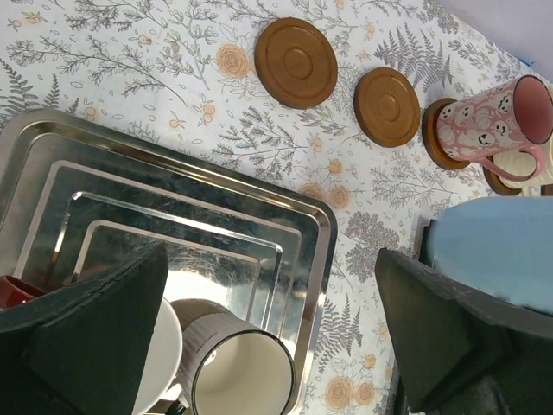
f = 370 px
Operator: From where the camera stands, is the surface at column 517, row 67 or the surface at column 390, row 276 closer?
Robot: the surface at column 390, row 276
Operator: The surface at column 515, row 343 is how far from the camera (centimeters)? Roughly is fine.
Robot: around 6 cm
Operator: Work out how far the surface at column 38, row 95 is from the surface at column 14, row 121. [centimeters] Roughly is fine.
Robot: around 4 cm
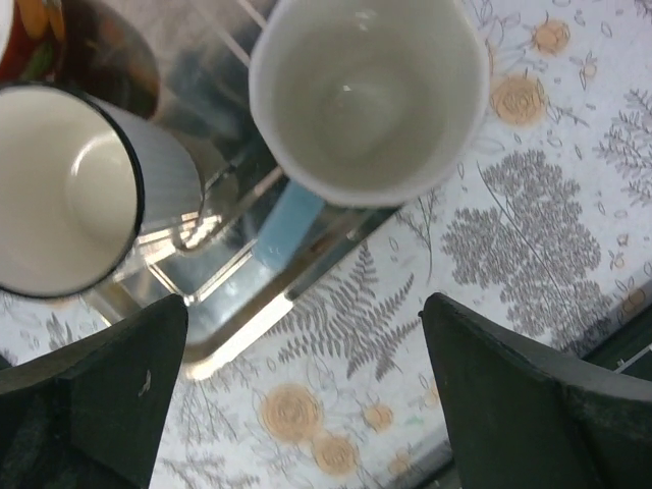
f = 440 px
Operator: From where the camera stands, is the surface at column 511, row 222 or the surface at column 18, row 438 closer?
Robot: the surface at column 18, row 438
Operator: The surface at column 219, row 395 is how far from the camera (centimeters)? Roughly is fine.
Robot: around 28 cm
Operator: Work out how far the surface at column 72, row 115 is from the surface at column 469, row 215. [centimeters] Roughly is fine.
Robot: around 22 cm
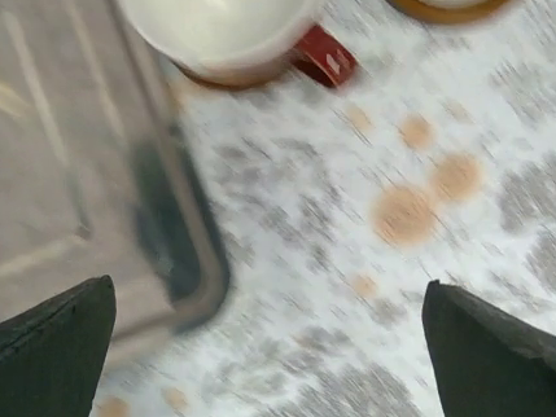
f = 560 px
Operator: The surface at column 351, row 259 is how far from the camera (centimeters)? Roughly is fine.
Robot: around 36 cm
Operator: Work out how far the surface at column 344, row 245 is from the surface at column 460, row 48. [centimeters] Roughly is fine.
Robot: around 15 cm
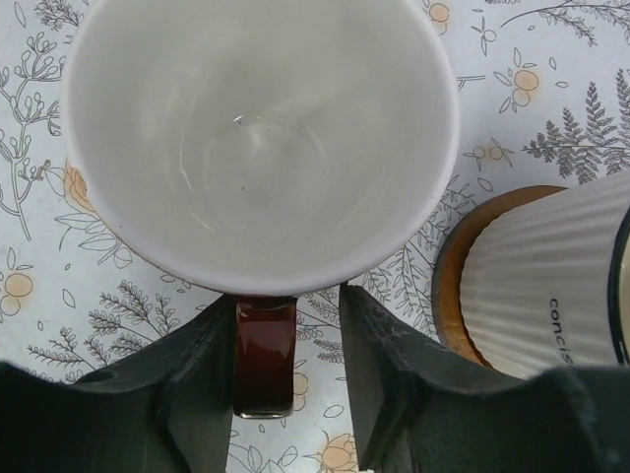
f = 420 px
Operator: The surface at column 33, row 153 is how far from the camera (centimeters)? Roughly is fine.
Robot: around 20 cm
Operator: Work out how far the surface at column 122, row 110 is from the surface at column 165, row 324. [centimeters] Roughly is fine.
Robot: around 11 cm
